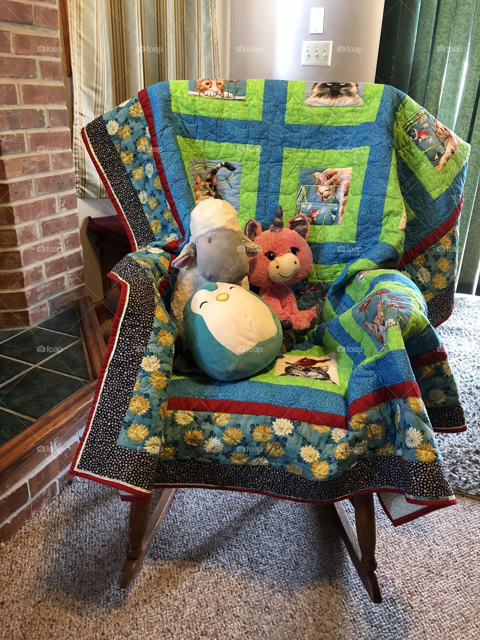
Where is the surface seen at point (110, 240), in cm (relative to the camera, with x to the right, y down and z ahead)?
(-56, -34, 218)

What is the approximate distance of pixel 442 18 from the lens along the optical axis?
243cm

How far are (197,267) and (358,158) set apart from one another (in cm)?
55

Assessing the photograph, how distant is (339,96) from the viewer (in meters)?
1.42

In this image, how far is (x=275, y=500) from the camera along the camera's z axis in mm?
1470

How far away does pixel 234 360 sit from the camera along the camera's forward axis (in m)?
1.13

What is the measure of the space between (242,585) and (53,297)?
4.38 feet

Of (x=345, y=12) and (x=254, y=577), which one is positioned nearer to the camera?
(x=254, y=577)

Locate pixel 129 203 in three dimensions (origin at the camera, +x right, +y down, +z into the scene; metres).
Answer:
(-0.31, -0.33, 1.44)

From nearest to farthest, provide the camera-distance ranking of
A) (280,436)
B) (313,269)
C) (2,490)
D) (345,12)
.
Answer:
(280,436) → (2,490) → (313,269) → (345,12)

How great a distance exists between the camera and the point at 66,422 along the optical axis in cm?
144

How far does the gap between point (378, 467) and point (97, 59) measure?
1.80m

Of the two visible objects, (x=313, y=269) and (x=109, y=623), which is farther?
(x=313, y=269)

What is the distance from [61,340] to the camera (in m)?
1.86

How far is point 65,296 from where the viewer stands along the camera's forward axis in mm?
2100

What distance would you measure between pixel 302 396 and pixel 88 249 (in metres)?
1.51

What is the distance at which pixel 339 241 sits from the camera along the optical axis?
1436mm

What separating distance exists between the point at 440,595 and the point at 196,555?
0.59m

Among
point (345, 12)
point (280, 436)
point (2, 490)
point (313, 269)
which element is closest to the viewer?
point (280, 436)

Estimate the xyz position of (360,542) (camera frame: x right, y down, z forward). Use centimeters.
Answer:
(27, 50, 113)

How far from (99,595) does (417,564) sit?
779 mm

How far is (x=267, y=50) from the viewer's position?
233 cm

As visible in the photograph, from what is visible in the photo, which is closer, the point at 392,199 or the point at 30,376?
the point at 392,199
